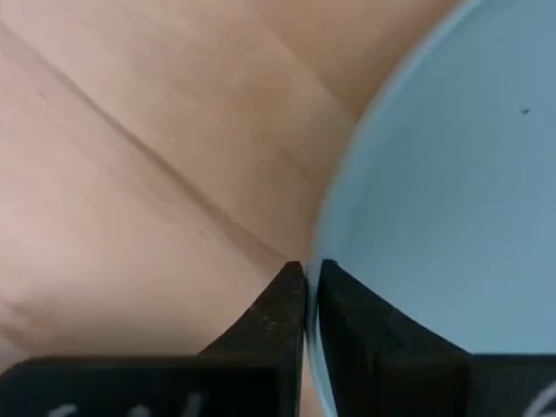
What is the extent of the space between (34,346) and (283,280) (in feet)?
0.34

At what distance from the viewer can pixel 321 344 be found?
10.0 centimetres

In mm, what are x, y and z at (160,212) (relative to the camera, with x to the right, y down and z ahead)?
(-36, 1, 115)

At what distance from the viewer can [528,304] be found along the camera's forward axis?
0.12 m

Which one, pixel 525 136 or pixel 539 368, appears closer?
pixel 539 368

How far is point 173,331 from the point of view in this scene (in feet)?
0.43

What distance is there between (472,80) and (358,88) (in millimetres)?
29

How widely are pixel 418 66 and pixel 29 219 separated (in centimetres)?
12.1

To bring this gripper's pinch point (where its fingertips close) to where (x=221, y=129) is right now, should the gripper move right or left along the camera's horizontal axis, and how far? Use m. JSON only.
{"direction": "left", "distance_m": 0.026}

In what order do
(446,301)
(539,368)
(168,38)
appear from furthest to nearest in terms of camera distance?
(446,301) > (168,38) > (539,368)

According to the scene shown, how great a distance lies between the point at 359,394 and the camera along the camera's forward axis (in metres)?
0.07

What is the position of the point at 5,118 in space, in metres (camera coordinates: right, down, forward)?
(-0.077, -0.025, 0.105)

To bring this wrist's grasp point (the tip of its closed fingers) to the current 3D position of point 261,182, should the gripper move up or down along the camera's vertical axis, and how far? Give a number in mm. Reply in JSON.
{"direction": "up", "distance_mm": 27}

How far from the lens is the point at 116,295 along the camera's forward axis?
126 millimetres

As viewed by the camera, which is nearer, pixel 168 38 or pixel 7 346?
pixel 168 38

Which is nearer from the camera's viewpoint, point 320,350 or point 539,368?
point 539,368

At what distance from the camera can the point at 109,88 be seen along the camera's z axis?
0.334 feet

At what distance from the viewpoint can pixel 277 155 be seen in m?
0.11

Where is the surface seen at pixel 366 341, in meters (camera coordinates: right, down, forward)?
(0.015, 0.023, 0.064)

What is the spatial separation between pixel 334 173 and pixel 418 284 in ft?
0.14

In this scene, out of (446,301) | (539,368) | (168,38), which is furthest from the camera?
(446,301)

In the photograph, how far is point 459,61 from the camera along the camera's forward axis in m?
0.10

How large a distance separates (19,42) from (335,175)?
3.61 inches

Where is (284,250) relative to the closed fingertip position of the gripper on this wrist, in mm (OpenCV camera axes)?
(-8, -6, 11)

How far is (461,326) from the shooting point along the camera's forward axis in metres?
0.12

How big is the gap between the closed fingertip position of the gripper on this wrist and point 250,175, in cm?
3.4
